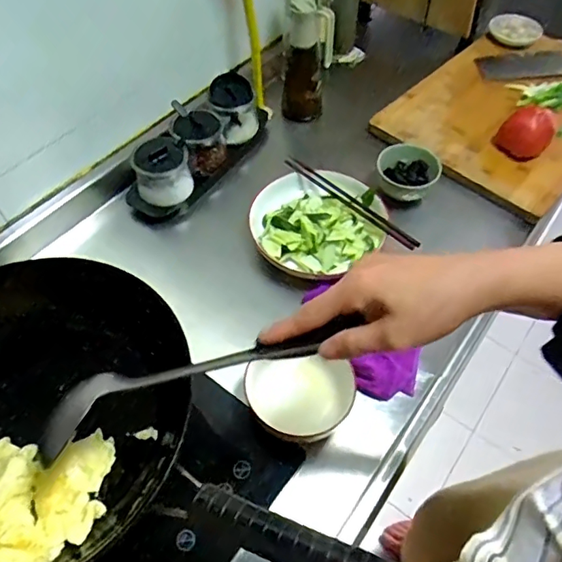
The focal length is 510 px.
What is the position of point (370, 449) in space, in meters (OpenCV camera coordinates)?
(0.138, 0.260, 0.786)

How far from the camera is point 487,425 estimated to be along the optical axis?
1.337 metres

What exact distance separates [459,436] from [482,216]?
76.8 centimetres

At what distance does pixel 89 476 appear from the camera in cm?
47.0

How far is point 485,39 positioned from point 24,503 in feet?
3.458

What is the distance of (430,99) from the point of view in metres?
0.914

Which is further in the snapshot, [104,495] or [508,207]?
[508,207]

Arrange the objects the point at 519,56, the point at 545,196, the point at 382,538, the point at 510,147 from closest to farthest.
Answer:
the point at 545,196 → the point at 510,147 → the point at 519,56 → the point at 382,538

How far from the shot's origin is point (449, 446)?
1357mm

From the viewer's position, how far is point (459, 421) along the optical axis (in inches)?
53.15

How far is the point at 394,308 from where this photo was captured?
1.097 ft

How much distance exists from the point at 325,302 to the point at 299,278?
1.177 ft

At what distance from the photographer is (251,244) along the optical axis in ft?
2.419

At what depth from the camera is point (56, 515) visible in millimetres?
444

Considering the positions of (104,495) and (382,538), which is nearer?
(104,495)

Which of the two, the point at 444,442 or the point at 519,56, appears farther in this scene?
the point at 444,442

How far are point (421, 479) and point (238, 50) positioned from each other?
1.094m

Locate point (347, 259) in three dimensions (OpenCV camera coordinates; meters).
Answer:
(0.094, -0.031, 0.709)

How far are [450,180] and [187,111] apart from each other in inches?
17.11

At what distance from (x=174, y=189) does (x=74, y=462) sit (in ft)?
1.379

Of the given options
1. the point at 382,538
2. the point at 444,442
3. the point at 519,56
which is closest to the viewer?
the point at 519,56

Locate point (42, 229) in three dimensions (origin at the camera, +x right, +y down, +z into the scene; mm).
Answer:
(-382, -83, 807)

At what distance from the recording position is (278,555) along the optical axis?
35.8 cm
